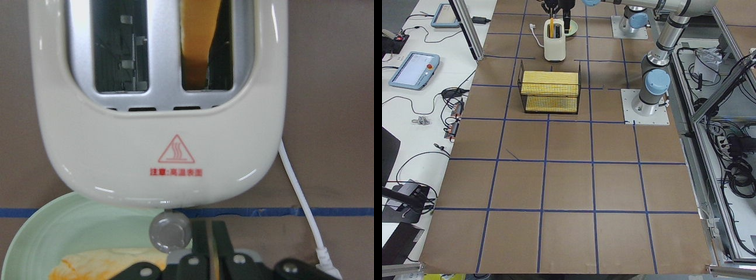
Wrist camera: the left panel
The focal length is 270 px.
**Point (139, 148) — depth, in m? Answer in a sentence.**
From the viewpoint of this photo, point (139, 148) is 0.130 meters away.

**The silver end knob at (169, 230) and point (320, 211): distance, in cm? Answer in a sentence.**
The 3D distance between the silver end knob at (169, 230) and point (320, 211) comes to 21.8 centimeters.

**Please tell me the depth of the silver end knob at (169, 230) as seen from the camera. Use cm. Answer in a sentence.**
Seen from the camera, the silver end knob at (169, 230) lies at a depth of 15.1 centimeters.

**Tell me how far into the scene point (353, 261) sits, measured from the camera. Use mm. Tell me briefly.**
The range from the camera to point (353, 261) is 304 millimeters.

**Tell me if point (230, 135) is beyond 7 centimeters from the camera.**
Yes.

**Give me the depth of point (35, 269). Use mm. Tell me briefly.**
The distance between the lens and point (35, 269) is 274 millimeters.

